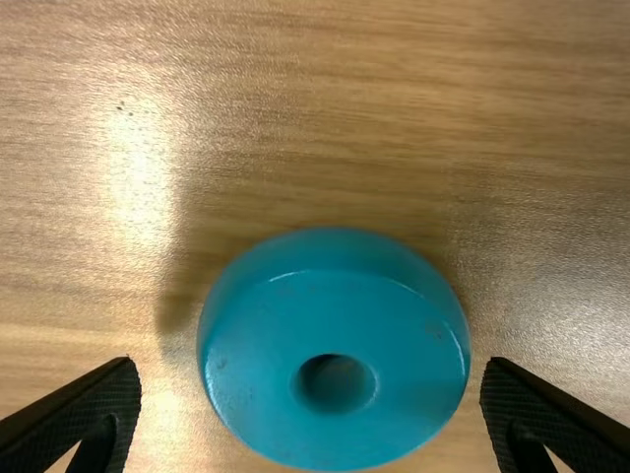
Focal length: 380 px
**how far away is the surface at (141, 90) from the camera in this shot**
7.7 centimeters

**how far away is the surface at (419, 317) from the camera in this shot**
7.5 centimeters

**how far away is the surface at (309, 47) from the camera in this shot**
7.3 centimeters

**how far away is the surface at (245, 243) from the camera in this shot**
9.1 centimeters

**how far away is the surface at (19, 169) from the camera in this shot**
8.5 centimeters

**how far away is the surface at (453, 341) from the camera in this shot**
7.7 centimeters

